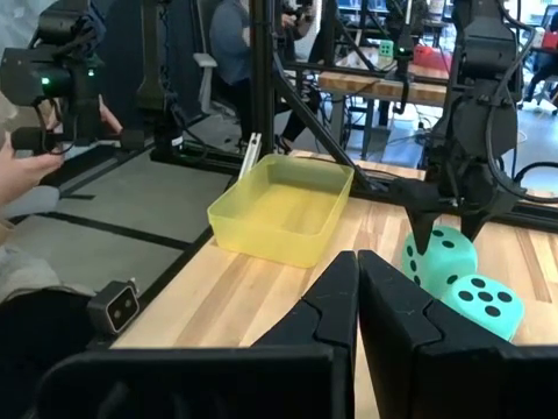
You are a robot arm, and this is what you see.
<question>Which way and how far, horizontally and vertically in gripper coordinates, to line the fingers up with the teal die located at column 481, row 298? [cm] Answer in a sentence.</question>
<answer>You'd move 16.7 cm right and 19.5 cm down.</answer>
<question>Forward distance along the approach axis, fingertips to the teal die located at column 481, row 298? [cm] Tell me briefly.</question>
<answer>Close to 27.5 cm.</answer>
